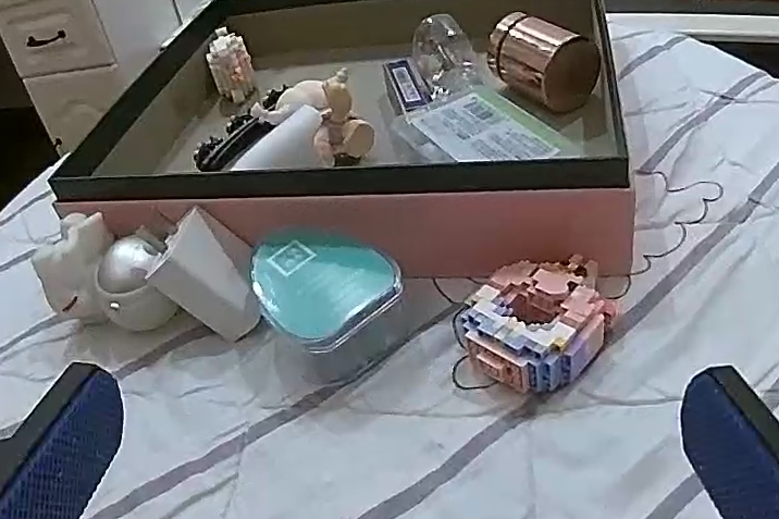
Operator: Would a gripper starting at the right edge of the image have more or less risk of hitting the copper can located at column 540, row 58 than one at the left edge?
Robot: more
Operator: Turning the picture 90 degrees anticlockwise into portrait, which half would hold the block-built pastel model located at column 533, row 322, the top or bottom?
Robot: top
